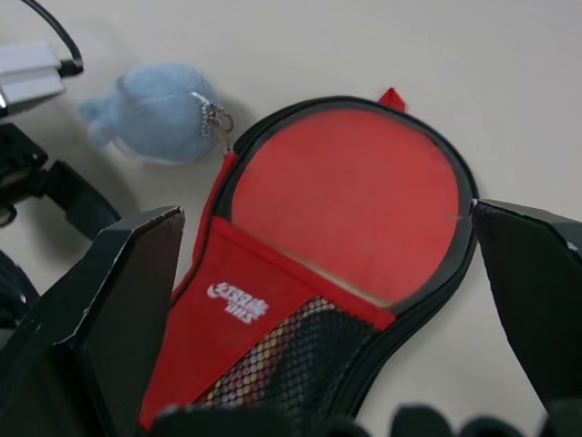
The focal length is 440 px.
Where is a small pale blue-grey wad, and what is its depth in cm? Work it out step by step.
Location: (154, 112)
Opposite edges: (114, 142), (214, 88)
Apparent size = sqrt((214 - 114)**2 + (142 - 88)**2) = 114 px
Real size ~ 7.8 cm
Depth = focal length * real size / apparent size = 440 * 7.8 / 114 = 30.1 cm
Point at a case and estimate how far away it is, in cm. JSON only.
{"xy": [315, 260], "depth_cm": 27.1}
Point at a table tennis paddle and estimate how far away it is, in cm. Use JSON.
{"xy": [345, 196], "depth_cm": 29.7}
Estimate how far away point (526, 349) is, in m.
0.080
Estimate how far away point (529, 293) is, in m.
0.079
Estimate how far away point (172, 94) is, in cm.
29.4
